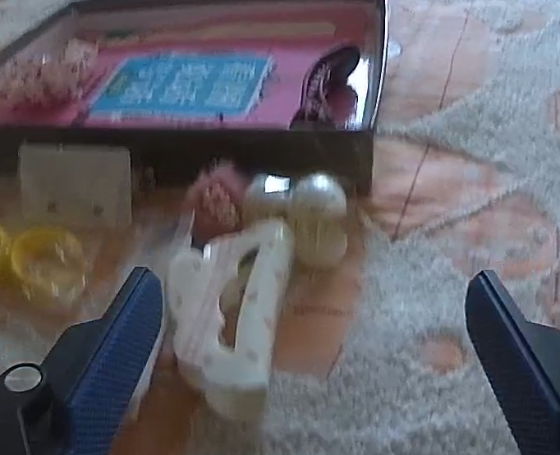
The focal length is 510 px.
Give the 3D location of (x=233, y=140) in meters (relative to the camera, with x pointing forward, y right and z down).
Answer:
(0.232, -0.022, -0.040)

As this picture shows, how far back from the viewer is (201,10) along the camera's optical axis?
0.416 metres

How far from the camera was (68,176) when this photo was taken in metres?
0.237

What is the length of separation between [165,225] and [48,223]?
66 millimetres

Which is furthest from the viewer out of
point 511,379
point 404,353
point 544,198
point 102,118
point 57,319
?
point 102,118

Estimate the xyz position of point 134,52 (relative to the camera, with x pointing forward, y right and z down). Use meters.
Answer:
(0.398, -0.126, -0.145)

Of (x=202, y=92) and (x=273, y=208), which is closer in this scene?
(x=273, y=208)

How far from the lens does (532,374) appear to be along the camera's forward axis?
3.09 inches

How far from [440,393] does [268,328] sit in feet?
0.204

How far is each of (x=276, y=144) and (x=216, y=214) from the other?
0.153ft

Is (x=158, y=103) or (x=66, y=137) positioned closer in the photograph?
(x=66, y=137)

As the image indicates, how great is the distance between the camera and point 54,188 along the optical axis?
0.239 meters

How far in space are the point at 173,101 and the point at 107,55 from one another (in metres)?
0.126

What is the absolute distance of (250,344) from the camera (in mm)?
154

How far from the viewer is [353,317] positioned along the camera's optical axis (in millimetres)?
189

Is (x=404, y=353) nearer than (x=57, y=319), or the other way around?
(x=404, y=353)

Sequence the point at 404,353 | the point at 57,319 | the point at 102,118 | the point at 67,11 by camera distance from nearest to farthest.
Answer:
1. the point at 404,353
2. the point at 57,319
3. the point at 102,118
4. the point at 67,11

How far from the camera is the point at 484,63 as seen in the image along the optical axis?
0.335 m

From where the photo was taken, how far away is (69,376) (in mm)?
80

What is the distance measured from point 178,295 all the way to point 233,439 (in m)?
0.052

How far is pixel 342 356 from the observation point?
0.175 metres

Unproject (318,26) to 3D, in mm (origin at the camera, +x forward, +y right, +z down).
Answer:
(393, 31, -165)

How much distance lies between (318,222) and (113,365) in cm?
11.9
